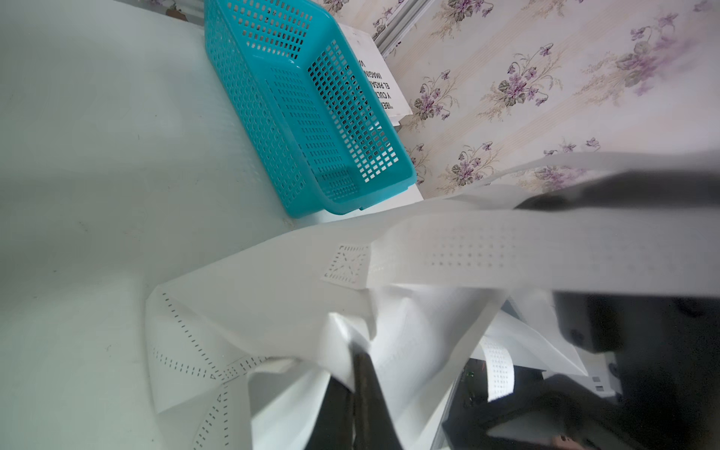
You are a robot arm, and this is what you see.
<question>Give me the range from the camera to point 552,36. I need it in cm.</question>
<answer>about 54.4 cm</answer>
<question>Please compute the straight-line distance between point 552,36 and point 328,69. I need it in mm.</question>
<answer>about 492 mm</answer>
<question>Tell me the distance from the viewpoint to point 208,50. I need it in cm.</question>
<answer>about 35.7 cm</answer>
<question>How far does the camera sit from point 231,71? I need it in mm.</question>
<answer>about 329 mm</answer>
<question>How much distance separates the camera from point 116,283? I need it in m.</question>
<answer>about 0.213 m</answer>
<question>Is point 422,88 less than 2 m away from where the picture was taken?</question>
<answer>yes</answer>
